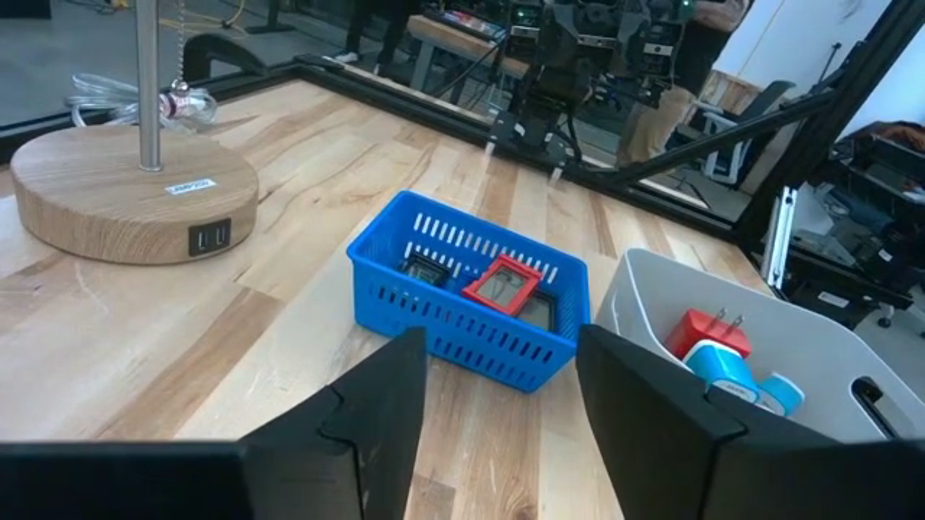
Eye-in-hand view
**How far ahead along the tool axis is the blue slatted plastic bin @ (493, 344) from the TCP?**
15.3 centimetres

**How far ahead along the tool axis is the red block from the TCP?**
20.4 centimetres

**How far ahead along the tool axis is the small red-framed digital clock from the TCP?**
19.6 centimetres

**How should I move, left or right, to get my gripper in line with the red block?**
right

